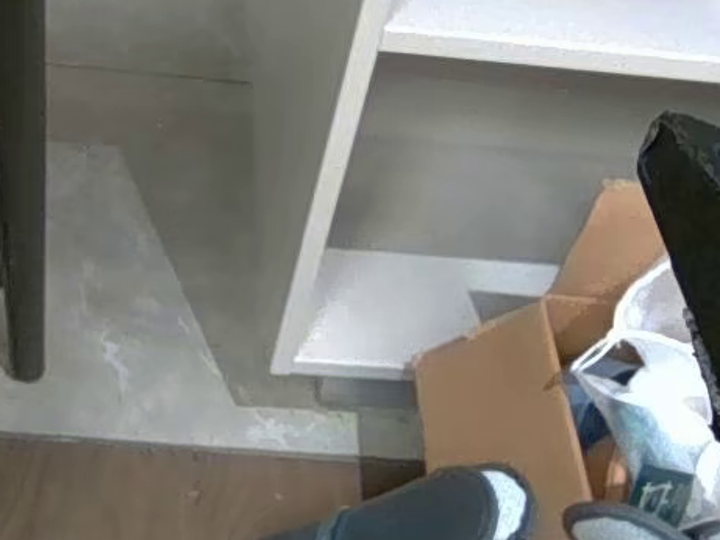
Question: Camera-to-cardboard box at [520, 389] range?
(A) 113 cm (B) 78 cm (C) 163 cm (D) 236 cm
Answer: (B) 78 cm

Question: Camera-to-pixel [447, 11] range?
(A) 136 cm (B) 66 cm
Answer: (B) 66 cm

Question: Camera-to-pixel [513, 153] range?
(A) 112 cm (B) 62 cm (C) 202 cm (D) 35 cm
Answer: (A) 112 cm

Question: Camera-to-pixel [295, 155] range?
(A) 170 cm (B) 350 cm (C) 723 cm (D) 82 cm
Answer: (D) 82 cm

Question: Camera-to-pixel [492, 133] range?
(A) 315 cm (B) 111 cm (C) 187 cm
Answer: (B) 111 cm

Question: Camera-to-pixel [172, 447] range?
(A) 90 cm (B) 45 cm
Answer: (A) 90 cm

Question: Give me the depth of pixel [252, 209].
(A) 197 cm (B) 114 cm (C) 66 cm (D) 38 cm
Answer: (B) 114 cm

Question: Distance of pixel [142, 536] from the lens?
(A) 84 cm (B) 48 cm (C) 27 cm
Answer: (A) 84 cm

